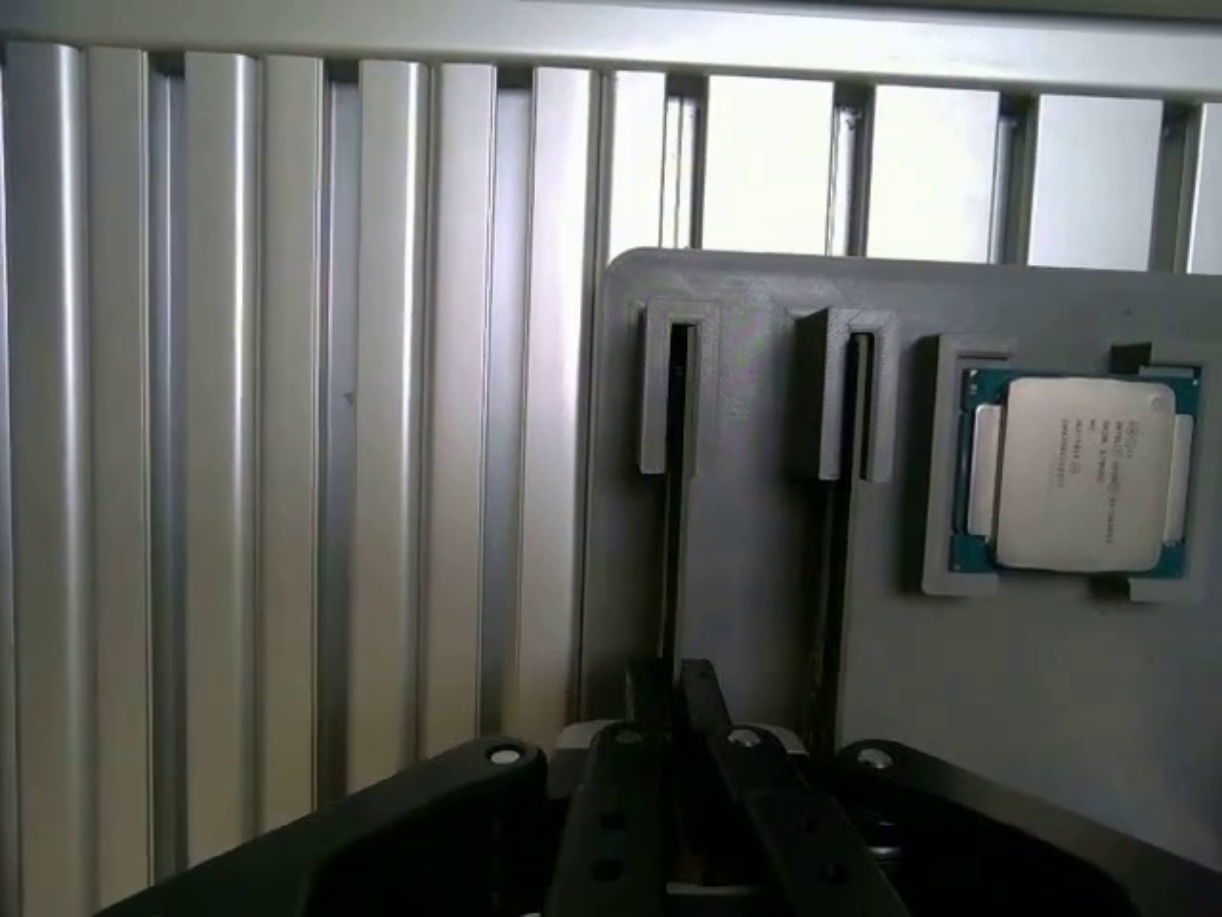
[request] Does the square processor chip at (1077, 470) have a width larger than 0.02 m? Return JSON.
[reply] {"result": true}
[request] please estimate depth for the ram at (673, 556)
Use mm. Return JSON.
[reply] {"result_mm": 169}
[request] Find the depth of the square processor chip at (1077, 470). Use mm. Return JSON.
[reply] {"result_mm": 162}
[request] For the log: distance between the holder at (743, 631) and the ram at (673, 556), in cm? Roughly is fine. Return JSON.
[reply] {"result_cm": 3}
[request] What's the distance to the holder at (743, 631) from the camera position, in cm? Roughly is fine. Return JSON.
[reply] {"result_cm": 18}
